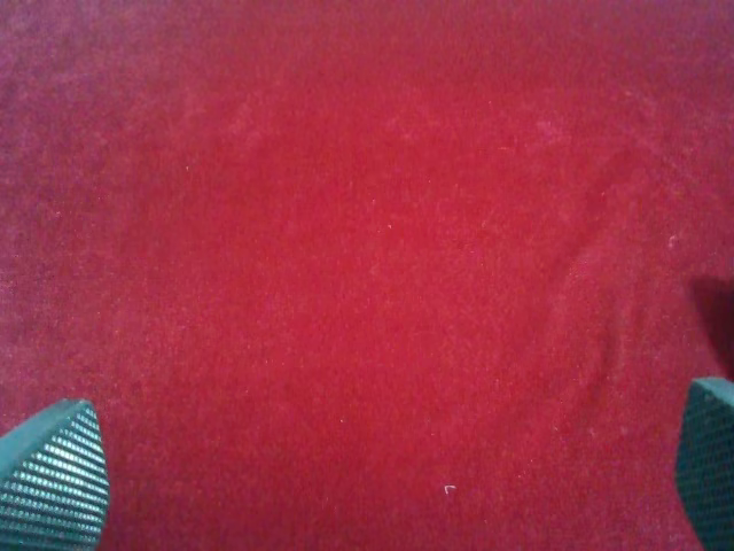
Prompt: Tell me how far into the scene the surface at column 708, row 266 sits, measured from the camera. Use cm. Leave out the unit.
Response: 44

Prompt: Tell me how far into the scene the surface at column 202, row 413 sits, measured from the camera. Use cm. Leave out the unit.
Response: 37

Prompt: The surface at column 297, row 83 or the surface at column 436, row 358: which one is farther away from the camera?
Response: surface at column 297, row 83

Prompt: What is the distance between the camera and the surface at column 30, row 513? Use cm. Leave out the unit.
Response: 10

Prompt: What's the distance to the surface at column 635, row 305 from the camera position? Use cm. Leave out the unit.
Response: 42

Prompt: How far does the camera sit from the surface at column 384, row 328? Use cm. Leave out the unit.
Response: 41

